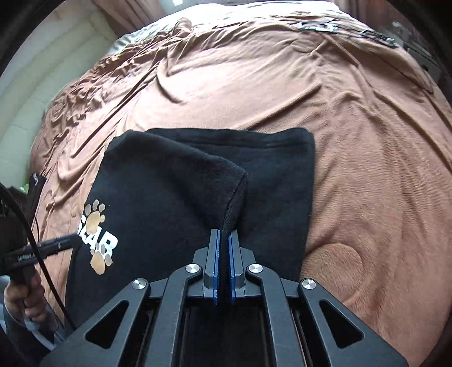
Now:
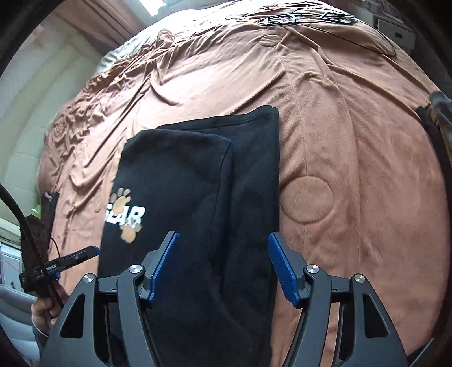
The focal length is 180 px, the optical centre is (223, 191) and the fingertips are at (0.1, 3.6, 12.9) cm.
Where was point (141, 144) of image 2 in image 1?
[127, 149]
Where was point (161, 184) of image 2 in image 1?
[145, 210]
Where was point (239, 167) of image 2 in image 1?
[253, 215]
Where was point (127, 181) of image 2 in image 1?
[105, 194]
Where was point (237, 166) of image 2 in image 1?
[250, 213]
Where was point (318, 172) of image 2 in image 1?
[353, 240]
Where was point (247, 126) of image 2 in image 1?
[269, 154]
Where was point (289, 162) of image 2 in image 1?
[320, 219]
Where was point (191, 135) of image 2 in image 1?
[188, 153]
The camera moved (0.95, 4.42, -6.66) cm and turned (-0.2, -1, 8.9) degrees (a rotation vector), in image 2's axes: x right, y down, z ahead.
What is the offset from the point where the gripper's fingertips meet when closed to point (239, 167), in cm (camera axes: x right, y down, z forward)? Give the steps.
Match in image 1: (253, 215)
Lens distortion: small
Without the rotation = (253, 215) rotated by (0.2, 1, -8.9) degrees = (260, 209)
Parallax in y = 209 − 167 = 42 px
Pixels from centre = 209 − 191 = 18 px
Depth = (focal length × move down − pixels from centre × move ahead) ÷ parallax = (180 × 4.42 − 18 × (-6.66)) ÷ 42 = (795.6 − (-119.88)) ÷ 42 = 915.48 ÷ 42 = 21.8 cm
Right of the camera = (x − centre x) × depth ÷ focal length = (239 − 223) × 21.8 ÷ 180 = 1.9 cm
Down from the camera = (y − centre y) × depth ÷ focal length = (167 − 191) × 21.8 ÷ 180 = -2.9 cm
Offset = (right, down, depth) − fingertips = (1.9, -2.9, 21.8) − (0.1, 3.6, 12.9) = (1.8, -6.5, 8.9) cm
Between the fingers? no
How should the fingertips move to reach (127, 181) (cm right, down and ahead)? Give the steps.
Match in image 1: (105, 194)
Lens distortion: too large to triangulate
Depth by eye ≈ 26.4 cm
Right of the camera ≈ -15.7 cm
Down from the camera ≈ -1.6 cm
Offset = (right, down, depth) − fingertips = (-15.7, -1.6, 26.4) − (0.1, 3.6, 12.9) = (-15.8, -5.2, 13.5) cm
Between the fingers? no
